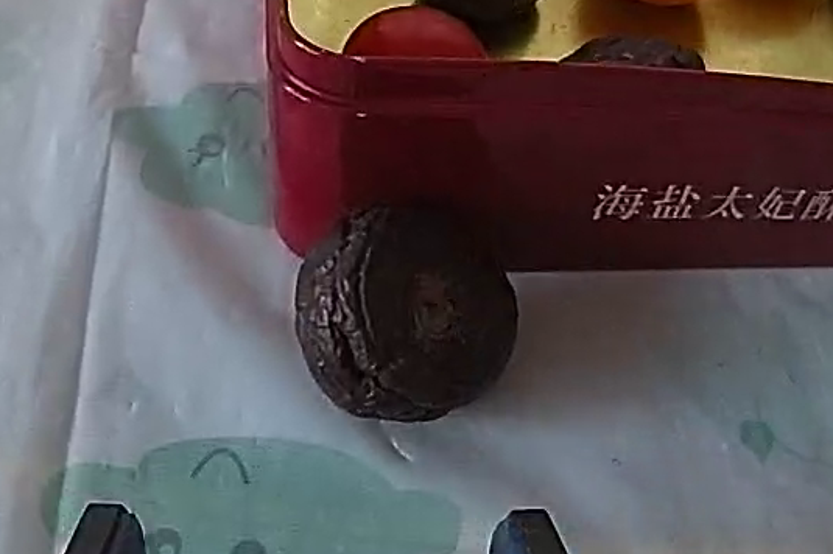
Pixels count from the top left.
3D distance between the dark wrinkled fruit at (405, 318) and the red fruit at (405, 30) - 6.8 centimetres.
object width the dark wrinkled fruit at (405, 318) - 3.8 centimetres.
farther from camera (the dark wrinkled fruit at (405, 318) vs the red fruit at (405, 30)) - The red fruit.
